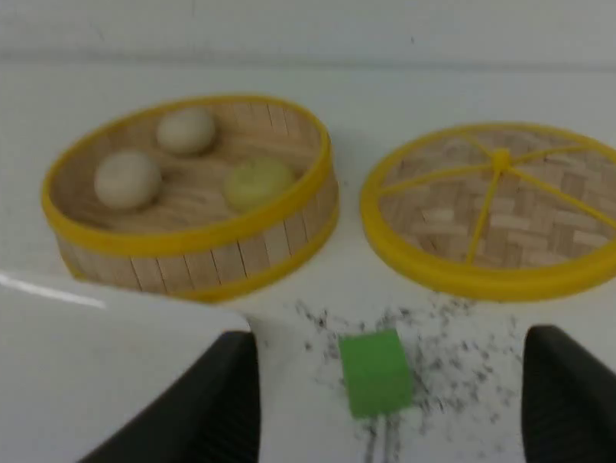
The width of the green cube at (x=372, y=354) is 0.036 metres.
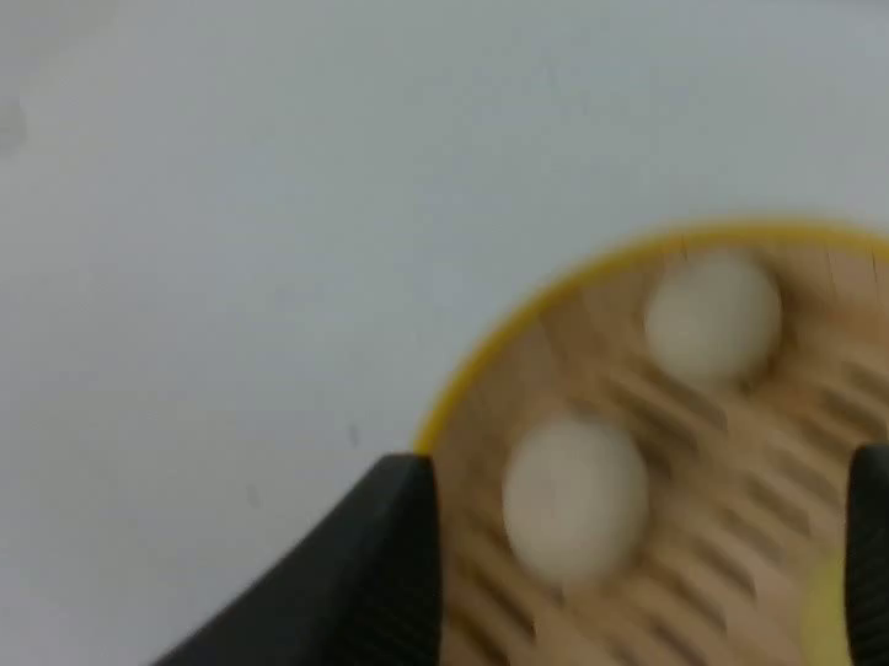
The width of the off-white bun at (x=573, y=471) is 0.049 metres.
